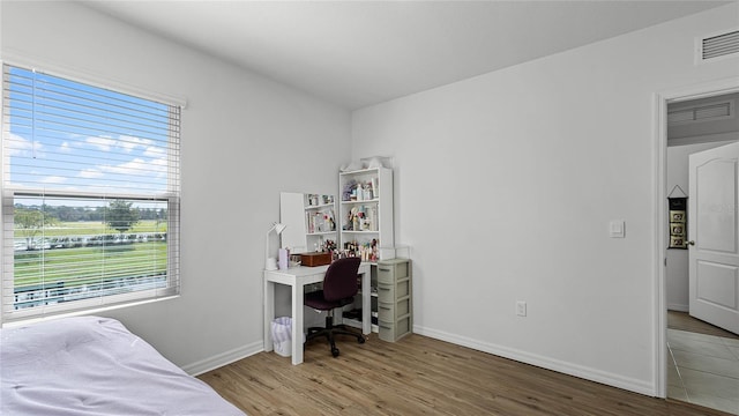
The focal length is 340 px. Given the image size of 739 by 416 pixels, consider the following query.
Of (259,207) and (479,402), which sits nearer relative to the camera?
(479,402)

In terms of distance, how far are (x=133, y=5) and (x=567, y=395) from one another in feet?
12.8

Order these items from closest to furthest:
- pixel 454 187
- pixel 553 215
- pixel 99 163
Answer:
pixel 99 163 < pixel 553 215 < pixel 454 187

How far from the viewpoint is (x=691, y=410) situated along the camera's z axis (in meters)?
2.19

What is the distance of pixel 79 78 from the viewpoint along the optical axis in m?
2.14

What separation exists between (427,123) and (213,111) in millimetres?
2086

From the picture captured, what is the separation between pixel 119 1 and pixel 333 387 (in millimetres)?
2949

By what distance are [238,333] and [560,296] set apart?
277 centimetres

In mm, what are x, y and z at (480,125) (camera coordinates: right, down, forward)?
(1066, -790, 3252)

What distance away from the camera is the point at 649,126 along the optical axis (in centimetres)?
242

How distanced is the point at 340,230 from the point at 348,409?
7.24ft

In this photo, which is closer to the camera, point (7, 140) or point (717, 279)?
point (7, 140)

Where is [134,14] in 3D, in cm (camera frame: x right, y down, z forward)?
(-156, -129, 226)

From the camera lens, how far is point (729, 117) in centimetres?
315

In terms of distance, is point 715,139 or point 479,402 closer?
point 479,402

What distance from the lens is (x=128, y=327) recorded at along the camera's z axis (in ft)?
7.66

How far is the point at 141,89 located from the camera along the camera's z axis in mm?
2412

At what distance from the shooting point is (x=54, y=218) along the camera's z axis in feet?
6.79

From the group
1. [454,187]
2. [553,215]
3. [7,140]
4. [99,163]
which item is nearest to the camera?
[7,140]

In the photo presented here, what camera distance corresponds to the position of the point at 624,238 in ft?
8.27

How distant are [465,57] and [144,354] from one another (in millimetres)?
3034

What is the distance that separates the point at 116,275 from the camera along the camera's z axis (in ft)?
7.68

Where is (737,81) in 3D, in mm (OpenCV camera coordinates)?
(2337, -803, 2160)
